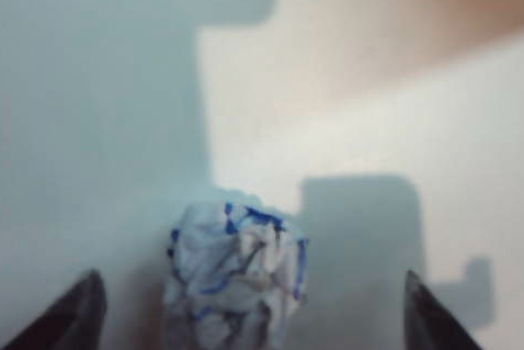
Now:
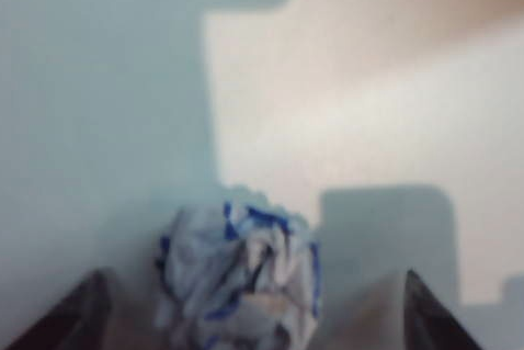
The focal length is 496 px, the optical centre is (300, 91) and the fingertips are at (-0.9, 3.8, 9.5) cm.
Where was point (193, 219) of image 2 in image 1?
[198, 215]
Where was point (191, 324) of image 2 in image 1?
[190, 299]
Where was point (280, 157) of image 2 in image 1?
[271, 165]
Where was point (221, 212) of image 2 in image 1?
[223, 210]
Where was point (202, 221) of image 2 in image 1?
[205, 216]
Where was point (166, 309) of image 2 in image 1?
[173, 290]
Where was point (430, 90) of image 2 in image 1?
[405, 107]
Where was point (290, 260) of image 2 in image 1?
[279, 252]
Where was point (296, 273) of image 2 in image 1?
[283, 262]
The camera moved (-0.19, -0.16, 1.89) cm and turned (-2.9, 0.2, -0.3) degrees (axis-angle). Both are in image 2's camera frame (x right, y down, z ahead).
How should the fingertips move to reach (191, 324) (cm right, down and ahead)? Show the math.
Same point in image 1: (190, 299)
Lens distortion: small
Corrected for the turn = (190, 299) rotated by (2.9, -0.2, 0.3) degrees = (189, 270)
Disparity in y = 270 - 324 = -54 px
Pixels from centre = 270 - 91 = 179 px
Depth = (focal length * move down - pixels from centre * move ahead) / disparity = (496 * (-0.16) - 179 * 1.89) / (-54) = (-79.36 - 338.31) / (-54) = -417.67 / (-54) = 7.7 cm
Right of the camera = (x - centre x) * depth / focal length = (191 - 300) * 7.7 / 496 = -1.7 cm
Down from the camera = (y - centre y) * depth / focal length = (324 - 91) * 7.7 / 496 = 3.6 cm
Offset = (right, down, depth) - fingertips = (-1.7, 3.6, 7.7) - (-0.9, 3.8, 9.5) = (-0.8, -0.2, -1.8) cm
Between the fingers? maybe
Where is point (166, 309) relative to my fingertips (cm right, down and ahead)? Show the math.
Same point in image 1: (173, 290)
Lens distortion: small
Corrected for the turn = (173, 290) rotated by (2.9, -0.2, 0.3) degrees = (173, 261)
Disparity in y = 261 - 309 = -48 px
Pixels from centre = 261 - 91 = 170 px
Depth = (focal length * move down - pixels from centre * move ahead) / disparity = (496 * (-0.16) - 170 * 1.89) / (-48) = (-79.36 - 321.3) / (-48) = -400.66 / (-48) = 8.3 cm
Right of the camera = (x - centre x) * depth / focal length = (166 - 300) * 8.3 / 496 = -2.2 cm
Down from the camera = (y - centre y) * depth / focal length = (309 - 91) * 8.3 / 496 = 3.6 cm
Offset = (right, down, depth) - fingertips = (-2.2, 3.6, 8.3) - (-0.9, 3.8, 9.5) = (-1.3, -0.2, -1.2) cm
Between the fingers? yes
